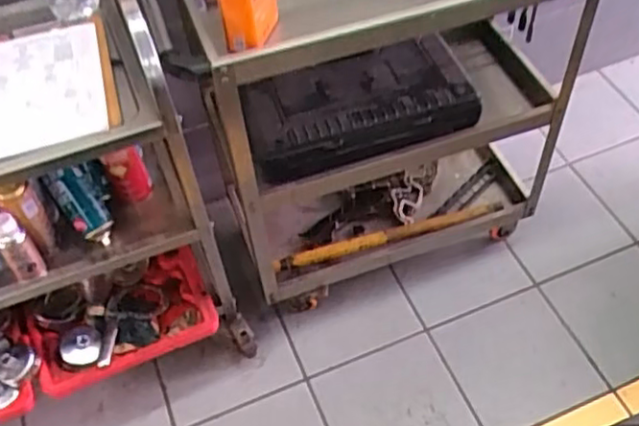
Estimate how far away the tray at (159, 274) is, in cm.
143.8
